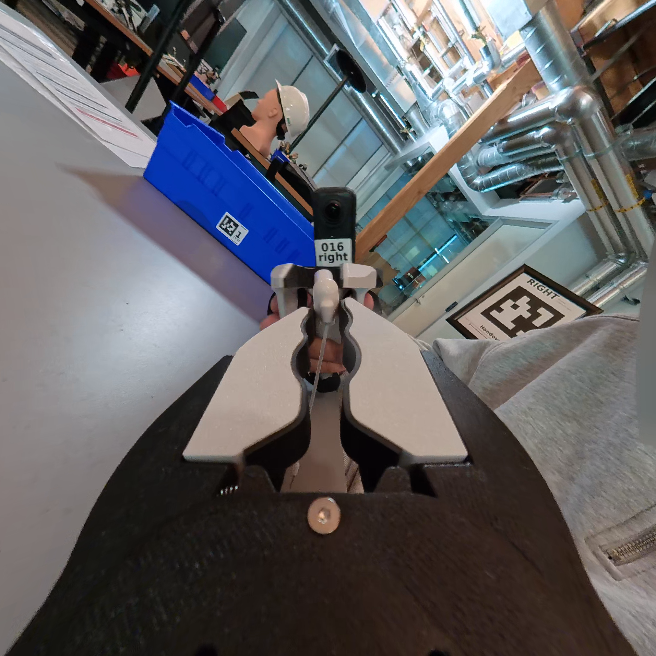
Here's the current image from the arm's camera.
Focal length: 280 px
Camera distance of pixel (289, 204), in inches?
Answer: 22.8 inches
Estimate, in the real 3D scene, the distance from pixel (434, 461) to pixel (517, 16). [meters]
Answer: 3.013 meters
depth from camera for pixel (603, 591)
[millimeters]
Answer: 173 millimeters
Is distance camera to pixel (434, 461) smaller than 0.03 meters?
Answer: No
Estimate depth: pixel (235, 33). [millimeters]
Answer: 4339 millimeters
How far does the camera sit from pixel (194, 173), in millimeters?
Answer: 377 millimeters
